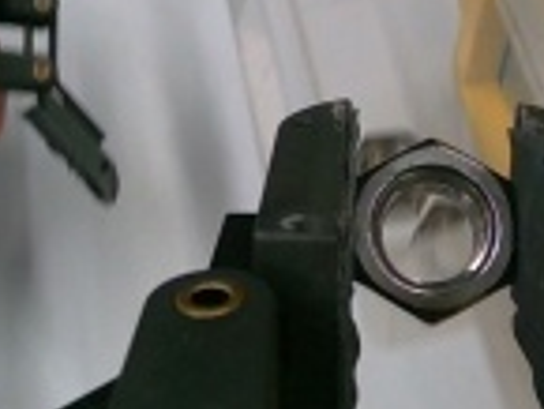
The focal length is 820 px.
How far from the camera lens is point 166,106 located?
14.54 inches

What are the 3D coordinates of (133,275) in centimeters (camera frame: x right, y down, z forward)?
(-5.5, 2.8, 34.1)

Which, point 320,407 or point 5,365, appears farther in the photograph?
point 5,365

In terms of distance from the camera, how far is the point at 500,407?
0.312 m

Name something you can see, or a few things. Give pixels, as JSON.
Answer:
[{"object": "steel hex nut", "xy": [429, 223]}]

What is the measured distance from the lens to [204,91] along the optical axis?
371 millimetres

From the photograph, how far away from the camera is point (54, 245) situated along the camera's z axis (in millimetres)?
348

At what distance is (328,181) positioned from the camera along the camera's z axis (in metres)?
0.086

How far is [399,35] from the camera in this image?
37.9 cm

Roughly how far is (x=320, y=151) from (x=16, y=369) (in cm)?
26.7

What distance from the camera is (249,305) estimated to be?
0.071m

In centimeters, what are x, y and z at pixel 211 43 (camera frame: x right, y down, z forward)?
(-2.8, -7.6, 38.1)

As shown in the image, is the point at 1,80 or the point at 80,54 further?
the point at 80,54

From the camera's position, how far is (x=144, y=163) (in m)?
0.359

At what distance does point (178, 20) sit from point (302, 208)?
0.320 meters

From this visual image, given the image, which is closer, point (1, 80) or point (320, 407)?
point (320, 407)

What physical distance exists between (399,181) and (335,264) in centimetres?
2.0

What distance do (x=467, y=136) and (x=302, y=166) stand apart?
0.280m
